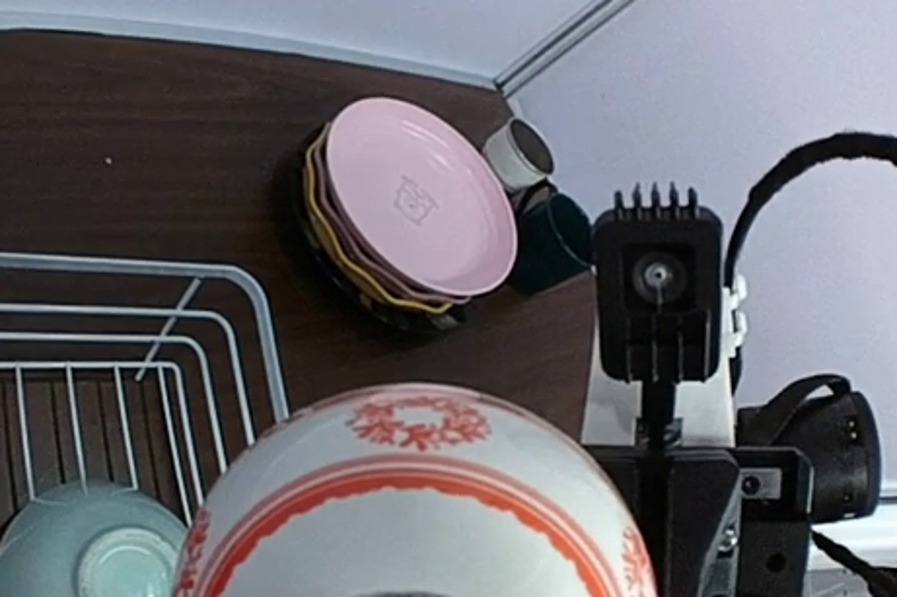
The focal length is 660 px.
Suppose a toy car drives from the bowl at (84, 564) straight to the photo's right side. Does it have to cross the middle of the photo? Answer: yes
Is it false that the bowl at (84, 564) sits right of the photo's centre? Answer: yes
